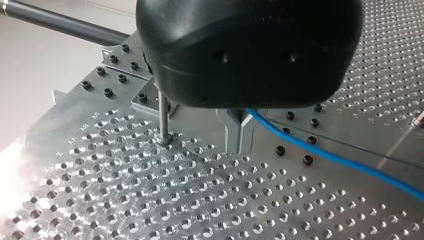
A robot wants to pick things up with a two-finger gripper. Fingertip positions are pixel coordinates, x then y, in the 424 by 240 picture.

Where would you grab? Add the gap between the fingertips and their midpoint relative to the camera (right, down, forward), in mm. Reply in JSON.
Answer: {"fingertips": [[298, 162], [299, 132]], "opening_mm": 46, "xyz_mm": [93, 19, 337]}

